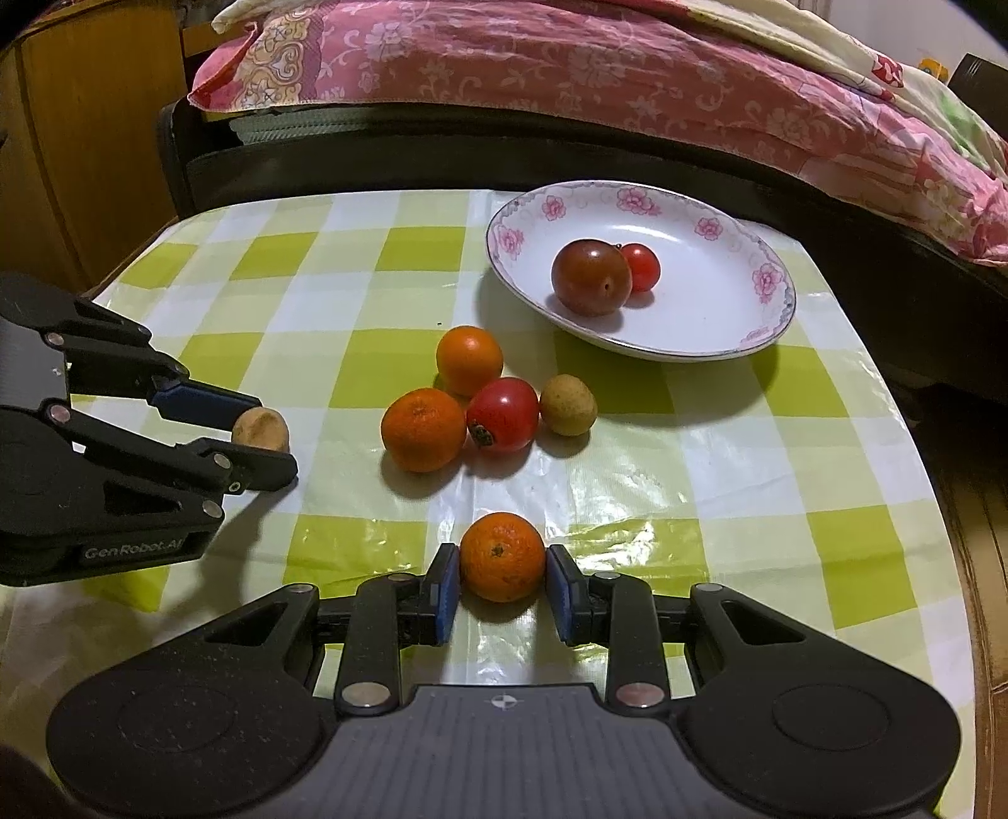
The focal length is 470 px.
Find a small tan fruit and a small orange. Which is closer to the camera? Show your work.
Small tan fruit: at (569, 404), depth ≈ 19.0 cm
Small orange: at (501, 555), depth ≈ 13.5 cm
Depths: 13.5 < 19.0
Closer to the camera: small orange
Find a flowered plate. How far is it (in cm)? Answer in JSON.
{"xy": [766, 278], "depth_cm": 24.5}
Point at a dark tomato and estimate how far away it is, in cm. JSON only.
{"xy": [591, 278], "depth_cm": 21.8}
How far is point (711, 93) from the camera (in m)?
0.258
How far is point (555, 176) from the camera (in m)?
0.325
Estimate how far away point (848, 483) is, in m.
0.186
